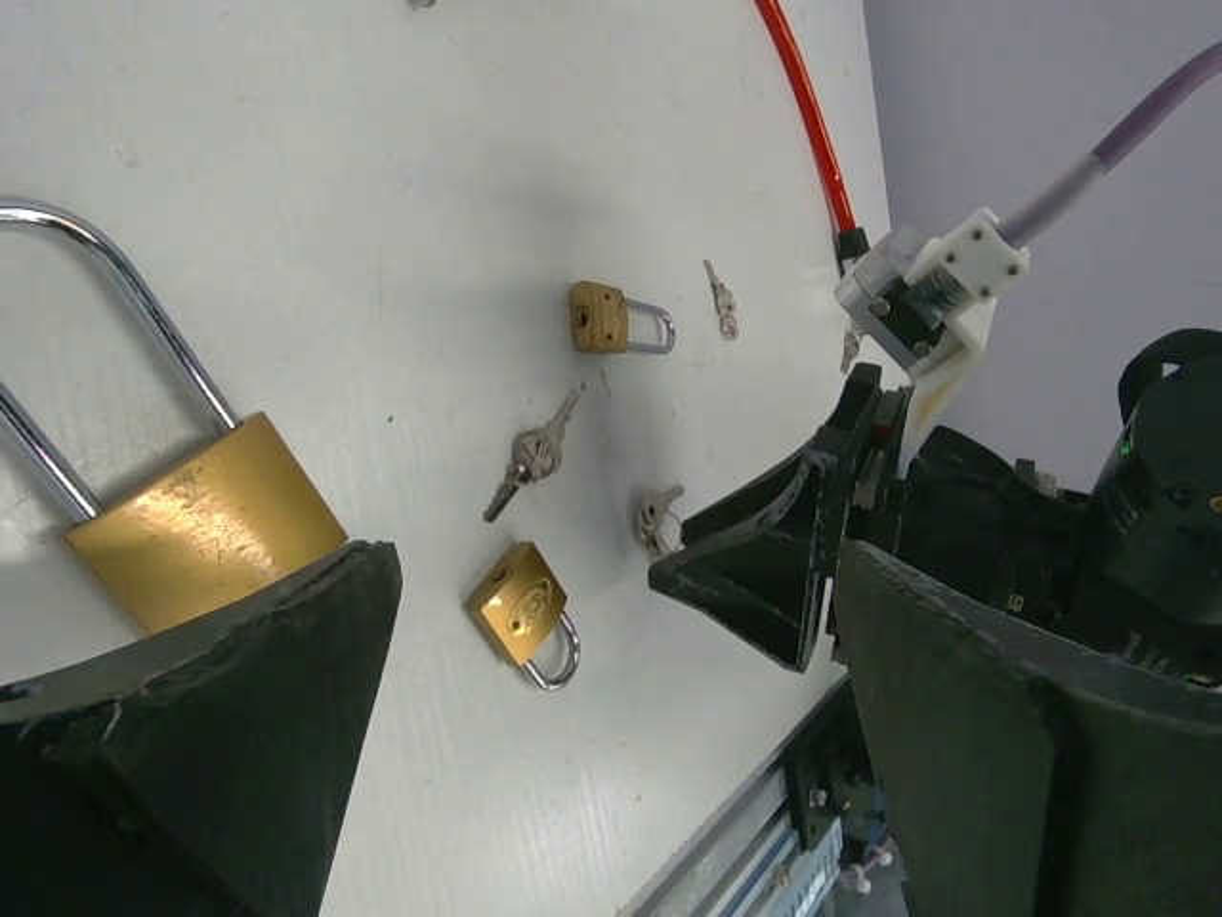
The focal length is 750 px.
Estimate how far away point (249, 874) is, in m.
0.092
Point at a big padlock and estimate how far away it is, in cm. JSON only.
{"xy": [235, 516], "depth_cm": 19.3}
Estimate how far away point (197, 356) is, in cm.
20.4
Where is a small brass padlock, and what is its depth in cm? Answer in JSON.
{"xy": [516, 606], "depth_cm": 27.6}
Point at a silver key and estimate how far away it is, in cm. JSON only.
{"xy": [537, 447], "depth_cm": 30.2}
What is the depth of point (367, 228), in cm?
25.0
